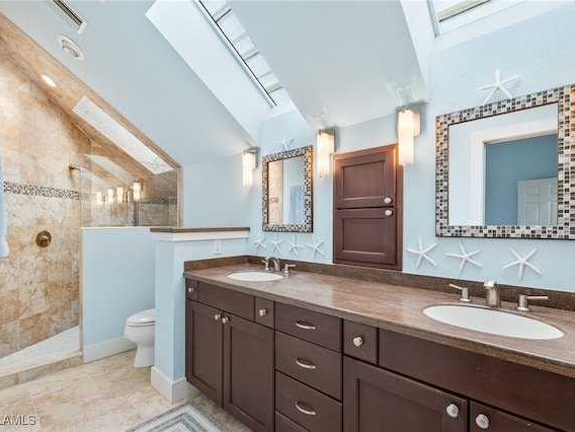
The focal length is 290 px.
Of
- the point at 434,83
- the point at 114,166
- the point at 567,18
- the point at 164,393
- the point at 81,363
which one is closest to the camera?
the point at 567,18

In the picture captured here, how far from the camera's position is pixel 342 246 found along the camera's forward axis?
1.96 meters

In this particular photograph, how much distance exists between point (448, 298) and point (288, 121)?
5.58ft

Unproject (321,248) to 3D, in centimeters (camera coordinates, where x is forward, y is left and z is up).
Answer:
(211, -25, -24)

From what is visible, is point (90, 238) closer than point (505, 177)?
No

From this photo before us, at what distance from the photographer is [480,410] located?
88cm

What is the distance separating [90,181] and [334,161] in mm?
2810

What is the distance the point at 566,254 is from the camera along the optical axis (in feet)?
4.00

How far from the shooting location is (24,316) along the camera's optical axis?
109 inches

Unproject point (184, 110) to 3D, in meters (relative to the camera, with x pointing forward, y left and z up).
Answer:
(2.47, 0.88, 0.90)

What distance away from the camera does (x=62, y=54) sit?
2.40 metres

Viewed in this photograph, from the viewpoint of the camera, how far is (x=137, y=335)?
7.93 ft

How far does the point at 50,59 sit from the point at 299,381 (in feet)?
10.6

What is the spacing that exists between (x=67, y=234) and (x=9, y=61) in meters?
1.71

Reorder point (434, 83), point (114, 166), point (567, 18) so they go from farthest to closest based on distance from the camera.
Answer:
point (114, 166) → point (434, 83) → point (567, 18)

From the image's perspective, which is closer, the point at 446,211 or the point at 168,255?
the point at 446,211

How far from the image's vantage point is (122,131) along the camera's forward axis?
10.1 feet

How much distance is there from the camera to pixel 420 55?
1.51 metres

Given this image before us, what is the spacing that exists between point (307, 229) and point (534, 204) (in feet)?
4.31

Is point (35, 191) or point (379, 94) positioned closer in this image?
point (379, 94)

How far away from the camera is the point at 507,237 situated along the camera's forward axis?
1348mm

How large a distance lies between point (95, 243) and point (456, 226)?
2924 millimetres

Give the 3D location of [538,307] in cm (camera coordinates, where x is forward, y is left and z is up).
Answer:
(125, -109, -40)
